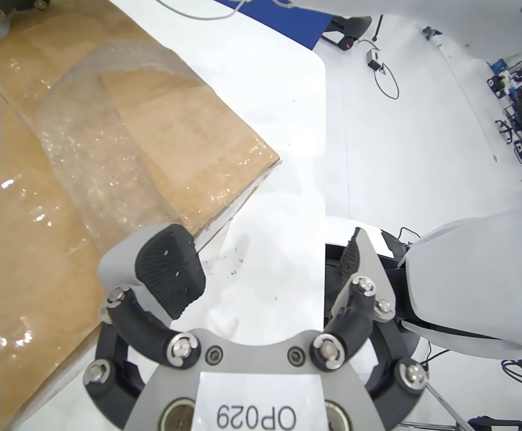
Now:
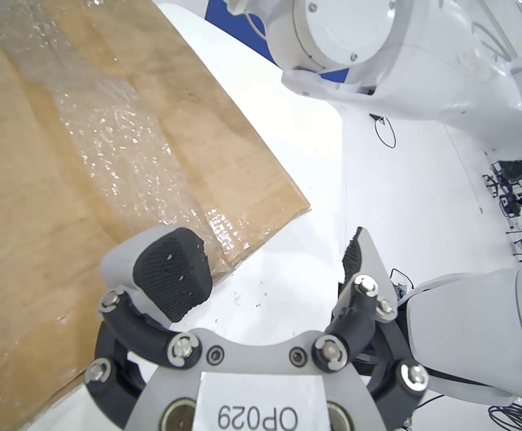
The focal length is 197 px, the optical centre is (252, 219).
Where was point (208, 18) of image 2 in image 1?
out of view
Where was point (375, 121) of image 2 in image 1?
[374, 71]
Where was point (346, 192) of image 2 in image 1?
[347, 152]
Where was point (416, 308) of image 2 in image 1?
[416, 262]
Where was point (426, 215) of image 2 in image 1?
[435, 168]
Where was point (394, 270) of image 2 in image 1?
[402, 229]
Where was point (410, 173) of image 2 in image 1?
[416, 125]
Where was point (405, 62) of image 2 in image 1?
out of view
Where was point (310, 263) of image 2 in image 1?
[293, 225]
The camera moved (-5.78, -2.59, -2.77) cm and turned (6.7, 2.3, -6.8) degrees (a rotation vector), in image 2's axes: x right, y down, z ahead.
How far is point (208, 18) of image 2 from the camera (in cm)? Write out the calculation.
In image 1: out of view, so can't triangulate
Depth by eye ≈ 71.4 cm
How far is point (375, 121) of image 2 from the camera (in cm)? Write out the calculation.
In image 1: (374, 71)
Lens distortion: too large to triangulate
Depth by eye ≈ 232.7 cm
